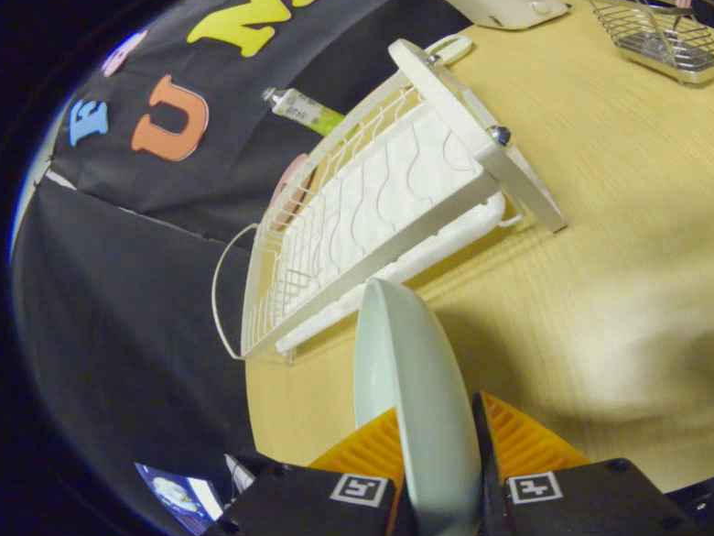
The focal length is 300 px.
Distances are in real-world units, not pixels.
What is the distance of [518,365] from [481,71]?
16.91 inches

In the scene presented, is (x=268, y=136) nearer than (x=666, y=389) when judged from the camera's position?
No

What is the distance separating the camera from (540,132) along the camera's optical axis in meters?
0.179

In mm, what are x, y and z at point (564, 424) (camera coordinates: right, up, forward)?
(95, -91, 98)

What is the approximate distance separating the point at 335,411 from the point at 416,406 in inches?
9.39

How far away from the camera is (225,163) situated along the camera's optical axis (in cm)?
82.9

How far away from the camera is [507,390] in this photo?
135 millimetres

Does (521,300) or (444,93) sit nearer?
(444,93)

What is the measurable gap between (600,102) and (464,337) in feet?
0.788

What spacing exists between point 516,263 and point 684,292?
0.105m

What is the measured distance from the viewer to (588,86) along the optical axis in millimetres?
148

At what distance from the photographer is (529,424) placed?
0.084 meters

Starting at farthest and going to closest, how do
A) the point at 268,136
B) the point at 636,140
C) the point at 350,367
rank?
the point at 268,136, the point at 350,367, the point at 636,140

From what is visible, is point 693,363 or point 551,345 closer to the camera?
point 693,363

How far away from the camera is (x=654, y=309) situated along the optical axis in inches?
3.19

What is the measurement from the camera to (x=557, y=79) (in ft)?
0.594

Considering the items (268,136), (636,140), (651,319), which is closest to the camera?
(651,319)

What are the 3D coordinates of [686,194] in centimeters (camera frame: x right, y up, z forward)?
(16.3, 5.1, 7.4)

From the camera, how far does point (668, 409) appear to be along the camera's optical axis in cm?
5.6

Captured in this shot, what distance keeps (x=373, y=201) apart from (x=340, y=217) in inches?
2.94

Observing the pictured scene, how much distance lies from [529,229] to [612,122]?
0.121 m

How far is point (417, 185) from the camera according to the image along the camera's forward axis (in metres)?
0.280

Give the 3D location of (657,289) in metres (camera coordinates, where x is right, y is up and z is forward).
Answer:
(0.135, -0.009, 0.082)
